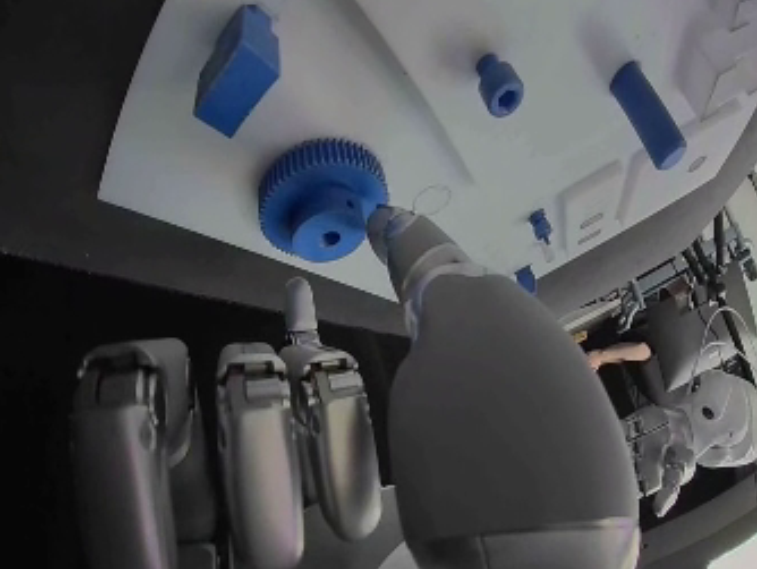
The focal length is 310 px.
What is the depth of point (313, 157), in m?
0.108
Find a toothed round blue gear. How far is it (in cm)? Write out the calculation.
Location: (322, 198)
Opposite edges: (322, 139), (322, 261)
Size in pixels = 261 − 139 = 122 px
Actual size ≈ 4.7 cm
Depth = focal length × actual size / size in pixels = 310 × 4.7 / 122 = 11.9 cm
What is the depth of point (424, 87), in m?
0.088
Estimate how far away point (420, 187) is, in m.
0.153
